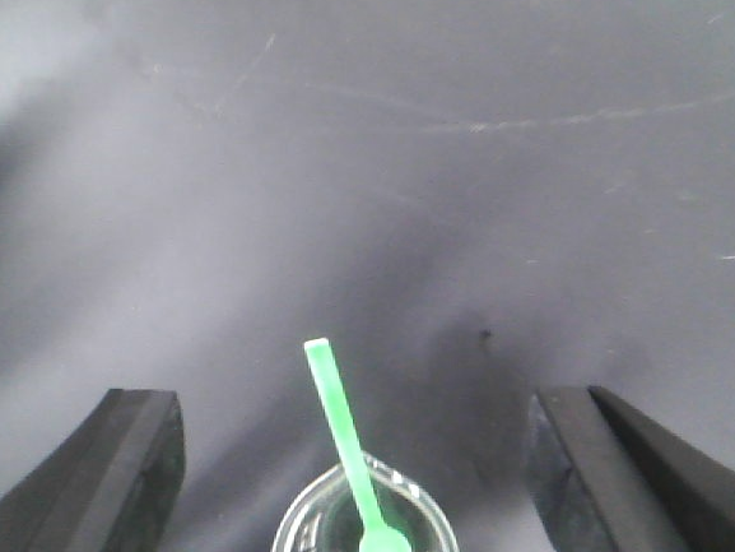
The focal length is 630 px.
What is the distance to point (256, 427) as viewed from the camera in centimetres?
23.2

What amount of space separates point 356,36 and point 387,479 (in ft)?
0.632

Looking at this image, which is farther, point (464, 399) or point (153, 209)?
point (153, 209)

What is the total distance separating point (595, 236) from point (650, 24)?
102 mm

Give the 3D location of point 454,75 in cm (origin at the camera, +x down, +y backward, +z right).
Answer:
(-8.6, -26.9, 3.7)

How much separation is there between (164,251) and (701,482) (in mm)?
216

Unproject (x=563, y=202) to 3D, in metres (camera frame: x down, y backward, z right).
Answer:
(-0.029, -0.250, 0.077)

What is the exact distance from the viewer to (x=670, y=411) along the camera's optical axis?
225 millimetres

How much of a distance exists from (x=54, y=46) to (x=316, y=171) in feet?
0.455

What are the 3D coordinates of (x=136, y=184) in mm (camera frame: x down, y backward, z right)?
(-39, -264, -97)

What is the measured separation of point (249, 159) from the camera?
0.263m

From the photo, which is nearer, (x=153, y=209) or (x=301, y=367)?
(x=301, y=367)

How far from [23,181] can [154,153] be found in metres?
0.057

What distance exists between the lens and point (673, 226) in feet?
0.803

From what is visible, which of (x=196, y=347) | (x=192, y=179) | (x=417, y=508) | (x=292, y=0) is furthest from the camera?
(x=292, y=0)

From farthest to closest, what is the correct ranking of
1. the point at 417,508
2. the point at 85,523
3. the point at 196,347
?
the point at 196,347, the point at 417,508, the point at 85,523

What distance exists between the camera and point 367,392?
23.3cm

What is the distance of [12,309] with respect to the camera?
0.251 meters

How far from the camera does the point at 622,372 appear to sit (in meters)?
0.230

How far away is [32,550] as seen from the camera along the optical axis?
7.3 cm

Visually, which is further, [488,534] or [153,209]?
[153,209]

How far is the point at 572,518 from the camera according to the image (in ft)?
0.311

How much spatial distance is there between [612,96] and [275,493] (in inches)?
8.10
